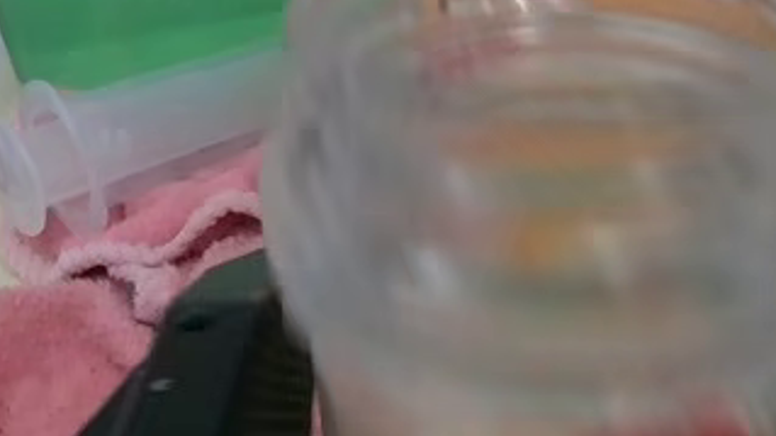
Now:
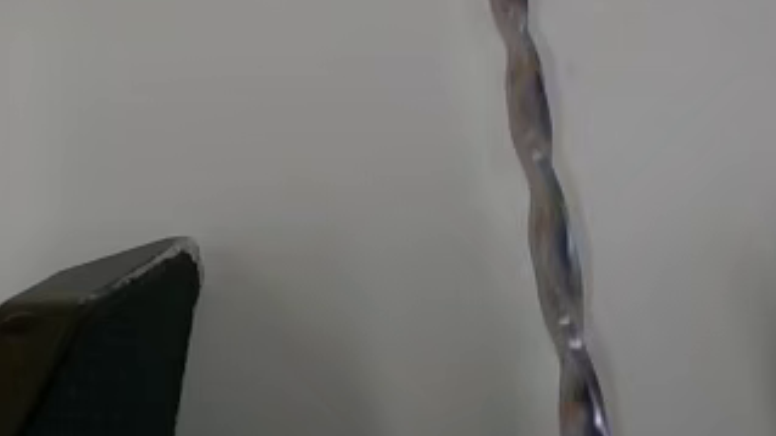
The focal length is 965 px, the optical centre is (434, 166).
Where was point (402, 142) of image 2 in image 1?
out of view
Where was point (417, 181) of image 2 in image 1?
out of view
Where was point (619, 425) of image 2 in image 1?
out of view
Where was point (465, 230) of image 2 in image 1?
out of view
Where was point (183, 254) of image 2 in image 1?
out of view
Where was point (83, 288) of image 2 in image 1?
on the gripper
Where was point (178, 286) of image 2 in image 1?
on the gripper
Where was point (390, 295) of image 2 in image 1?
out of view
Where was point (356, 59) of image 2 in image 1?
out of view
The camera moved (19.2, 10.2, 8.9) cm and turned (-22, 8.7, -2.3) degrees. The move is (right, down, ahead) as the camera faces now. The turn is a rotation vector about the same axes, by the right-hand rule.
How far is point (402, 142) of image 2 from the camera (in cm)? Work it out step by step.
In image 1: out of view, so can't triangulate
Depth by eye ≈ 11.9 cm
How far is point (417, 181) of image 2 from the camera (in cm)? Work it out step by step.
In image 1: out of view, so can't triangulate
Depth by eye ≈ 11.6 cm
